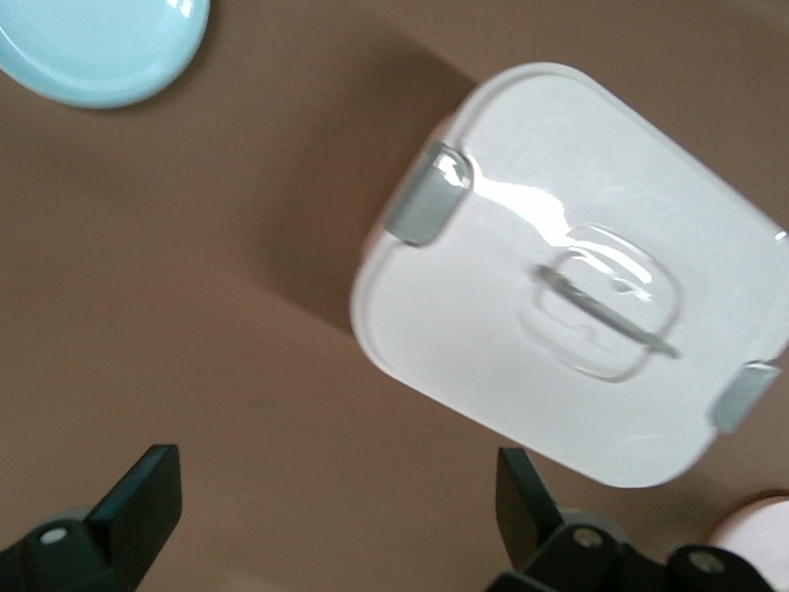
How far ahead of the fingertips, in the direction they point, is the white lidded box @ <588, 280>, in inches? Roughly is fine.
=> 8 inches ahead.
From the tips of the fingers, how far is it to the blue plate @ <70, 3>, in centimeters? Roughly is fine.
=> Approximately 42 centimeters.
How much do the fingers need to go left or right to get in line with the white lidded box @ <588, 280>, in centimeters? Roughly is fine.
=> Something like 16 centimeters right.
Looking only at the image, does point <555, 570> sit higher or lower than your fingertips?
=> In the image, point <555, 570> appears lower than the fingertips.
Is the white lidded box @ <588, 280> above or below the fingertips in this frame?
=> The white lidded box @ <588, 280> appears above the fingertips in the frame.
